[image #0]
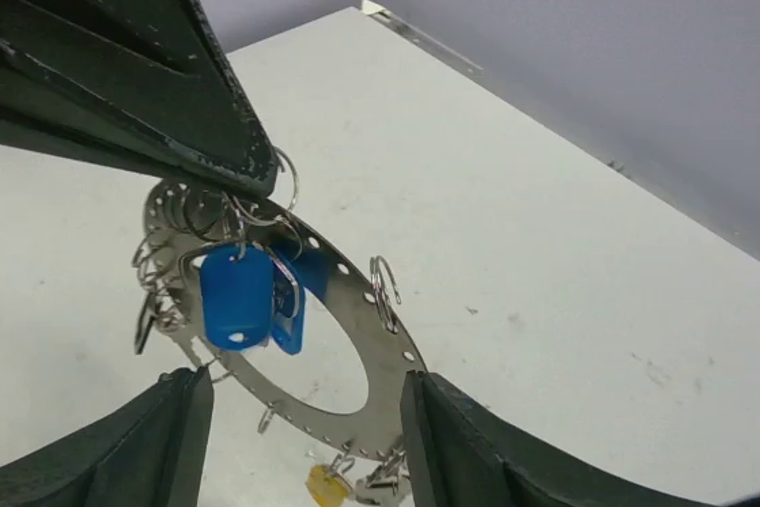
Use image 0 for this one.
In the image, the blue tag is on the left.
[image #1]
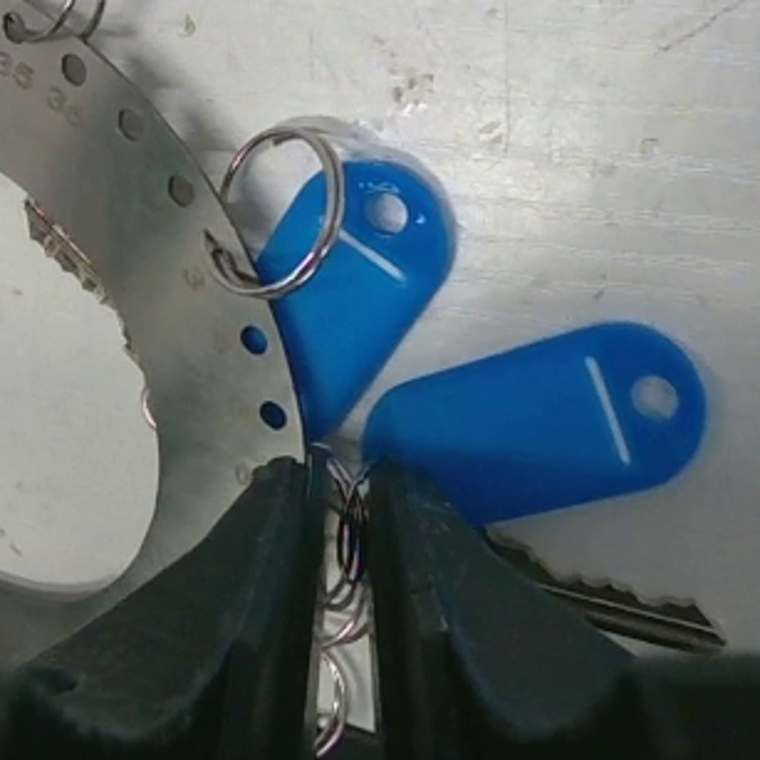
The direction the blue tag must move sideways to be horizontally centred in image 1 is left.
